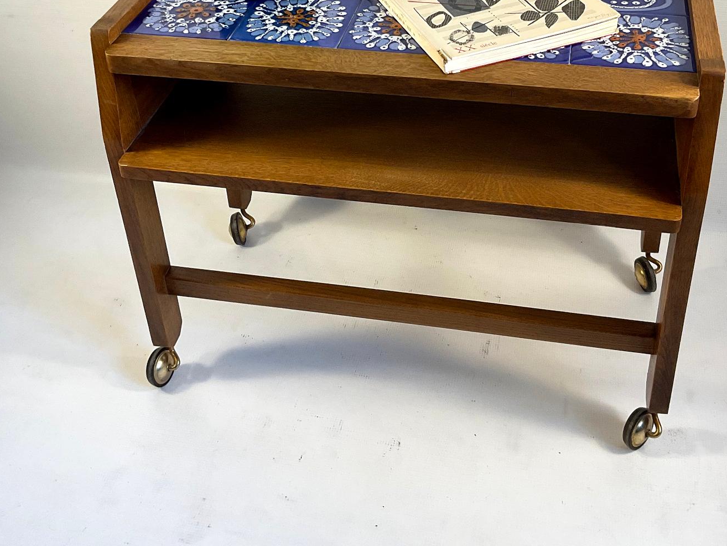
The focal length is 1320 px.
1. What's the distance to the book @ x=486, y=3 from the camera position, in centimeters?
147.3 cm.
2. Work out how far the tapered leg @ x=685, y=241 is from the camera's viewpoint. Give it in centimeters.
141.8 cm.
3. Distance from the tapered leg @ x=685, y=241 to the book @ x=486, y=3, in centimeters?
33.9 cm.
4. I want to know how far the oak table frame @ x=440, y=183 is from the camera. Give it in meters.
1.444 m.
